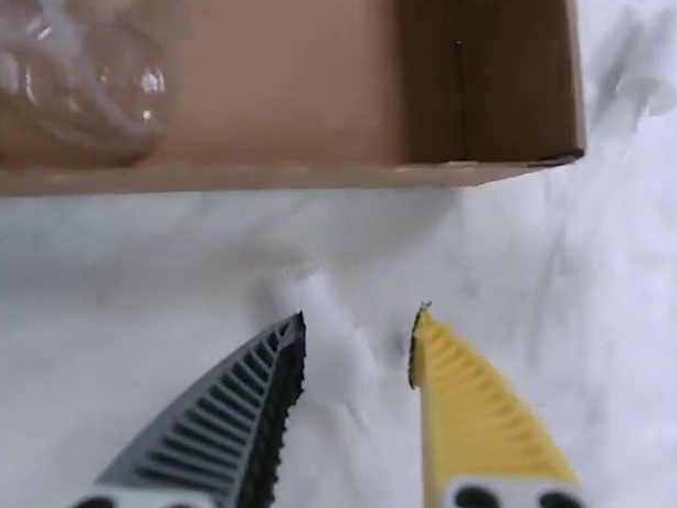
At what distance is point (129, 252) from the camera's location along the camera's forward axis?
0.516 ft

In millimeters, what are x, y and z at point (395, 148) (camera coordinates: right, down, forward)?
(21, -39, 185)

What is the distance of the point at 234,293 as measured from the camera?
6.52 inches

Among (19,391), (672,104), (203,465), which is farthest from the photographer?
(672,104)

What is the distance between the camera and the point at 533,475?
0.081m

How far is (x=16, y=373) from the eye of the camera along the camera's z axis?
14.5 cm

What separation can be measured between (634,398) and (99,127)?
0.229 meters

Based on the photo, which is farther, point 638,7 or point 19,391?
point 638,7

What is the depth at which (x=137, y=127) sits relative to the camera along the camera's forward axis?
0.519 ft

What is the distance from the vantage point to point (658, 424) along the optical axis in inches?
8.40

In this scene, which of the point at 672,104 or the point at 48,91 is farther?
the point at 672,104

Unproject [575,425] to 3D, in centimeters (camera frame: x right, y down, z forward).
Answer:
(9.6, 6.9, 20.0)

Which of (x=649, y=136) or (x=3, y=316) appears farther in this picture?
(x=649, y=136)

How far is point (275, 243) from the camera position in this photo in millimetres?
172

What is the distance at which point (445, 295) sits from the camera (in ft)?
0.619

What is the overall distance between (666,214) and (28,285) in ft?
0.835

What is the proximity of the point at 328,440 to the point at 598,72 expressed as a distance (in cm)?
19.1

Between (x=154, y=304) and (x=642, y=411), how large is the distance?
201mm

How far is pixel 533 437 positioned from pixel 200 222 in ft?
0.389

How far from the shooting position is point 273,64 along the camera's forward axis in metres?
0.180

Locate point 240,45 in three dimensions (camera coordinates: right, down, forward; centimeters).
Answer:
(-3.5, -7.4, 17.8)

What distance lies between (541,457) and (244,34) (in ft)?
0.531

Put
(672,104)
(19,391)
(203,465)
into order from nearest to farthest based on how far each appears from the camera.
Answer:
1. (203,465)
2. (19,391)
3. (672,104)
